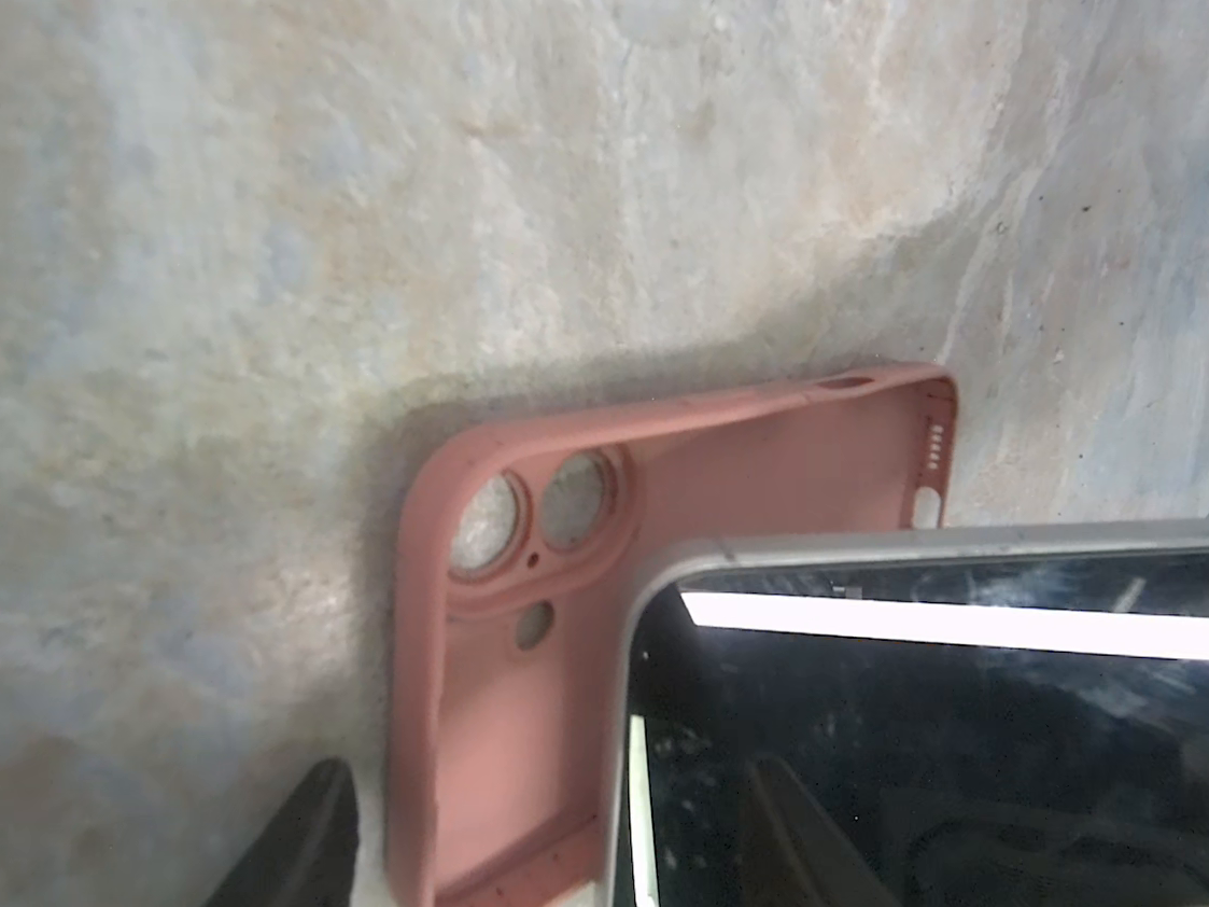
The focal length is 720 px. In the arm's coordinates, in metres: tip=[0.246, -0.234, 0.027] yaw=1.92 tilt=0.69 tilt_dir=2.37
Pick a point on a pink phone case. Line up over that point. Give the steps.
Pink phone case: at (503, 729)
Spot straight below the gripper: (469, 730)
Gap right in the image ~ 0.007 m
Gap up in the image ~ -0.002 m
Image right, in the arm's axes = (cos(yaw), sin(yaw)) = (cos(1.92), sin(1.92)) = (-0.342, 0.940)
Image up, in the arm's axes = (-sin(yaw), cos(yaw)) = (-0.940, -0.342)
Move = gap right * image right + gap up * image up = 0.007 * (-0.342, 0.940) + (-0.002) * (-0.940, -0.342) = (-0.001, 0.007) m
Target = tip + move = (0.246, -0.234) + (-0.001, 0.007) = (0.245, -0.227) m
Distance to move = sqrt((-0.001)**2 + 0.007**2) = 0.007 m
Lined up before the move (within 0.02 m)? 0.007 < 0.02, so yes
